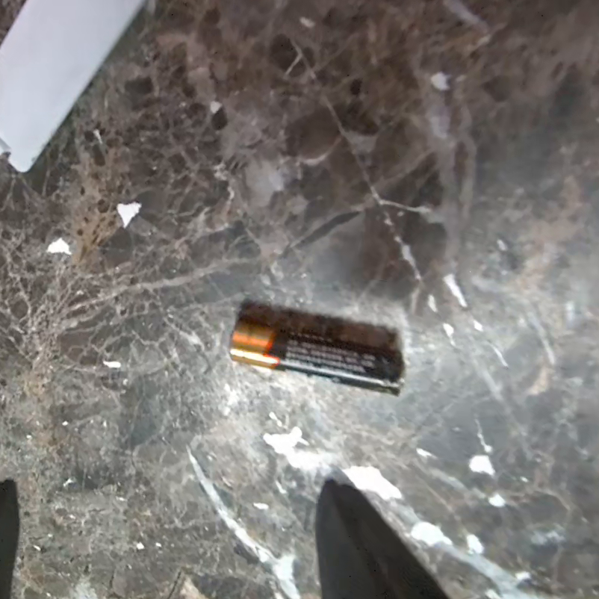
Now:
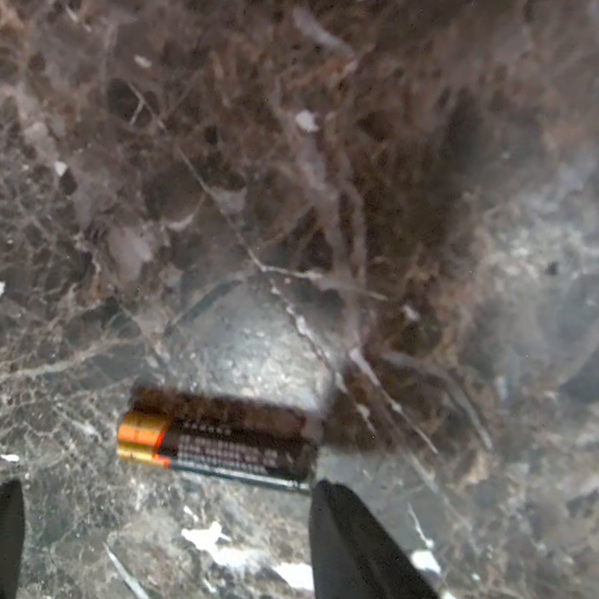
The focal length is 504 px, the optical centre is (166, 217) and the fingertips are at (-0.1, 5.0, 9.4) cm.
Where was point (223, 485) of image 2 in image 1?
[310, 394]
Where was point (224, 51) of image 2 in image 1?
[379, 19]
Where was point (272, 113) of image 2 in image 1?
[411, 73]
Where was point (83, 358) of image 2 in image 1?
[201, 274]
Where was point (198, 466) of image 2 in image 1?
[303, 365]
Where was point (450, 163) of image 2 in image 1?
[554, 123]
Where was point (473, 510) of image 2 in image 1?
[530, 419]
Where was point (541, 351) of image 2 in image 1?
out of view
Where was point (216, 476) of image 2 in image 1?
[313, 378]
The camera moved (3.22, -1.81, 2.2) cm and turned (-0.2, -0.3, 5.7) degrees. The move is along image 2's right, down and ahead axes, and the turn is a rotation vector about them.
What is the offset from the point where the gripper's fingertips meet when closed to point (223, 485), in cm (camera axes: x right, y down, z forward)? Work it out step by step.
In image 1: (310, 394)
Lens distortion: small
Corrected for the turn = (310, 394) rotated by (0.2, 0.3, -5.7) degrees = (329, 377)
Parallax in y = 377 - 485 = -108 px
Pixels from centre = 377 - 217 = 160 px
Depth = (focal length · move down - pixels from centre · move ahead) / parallax = (504 · (-1.81) - 160 · 2.2) / (-108) = (-912.24 - 352) / (-108) = -1264.24 / (-108) = 11.7 cm
Right of the camera ≈ 1.3 cm
Down from the camera ≈ 5.8 cm
From the fingertips = (right, down, depth) - fingertips = (1.3, 5.8, 11.7) - (-0.1, 5.0, 9.4) = (1.4, 0.8, 2.3) cm
Would the fingertips close on that exact spot? no
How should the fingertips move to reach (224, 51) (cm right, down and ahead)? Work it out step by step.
In image 1: (379, 19)
Lens distortion: small
Corrected for the turn = (379, 19) rotated by (0.2, 0.3, -5.7) degrees = (362, -4)
Parallax in x = 362 - 224 = 138 px
Pixels from centre = 362 - 166 = 196 px
Depth = (focal length · move right - pixels from centre · move ahead) / parallax = (504 · 3.22 - 196 · 2.2) / 138 = (1622.88 - 431.2) / 138 = 1191.68 / 138 = 8.6 cm
Right of the camera = (x - centre x) · depth / focal length = (224 - 166) · 8.6 / 504 = 1.0 cm
Down from the camera = (y - centre y) · depth / focal length = (51 - 217) · 8.6 / 504 = -2.8 cm
From the fingertips = (right, down, depth) - fingertips = (1.0, -2.8, 8.6) - (-0.1, 5.0, 9.4) = (1.1, -7.8, -0.8) cm
Would the fingertips close on that exact spot? no
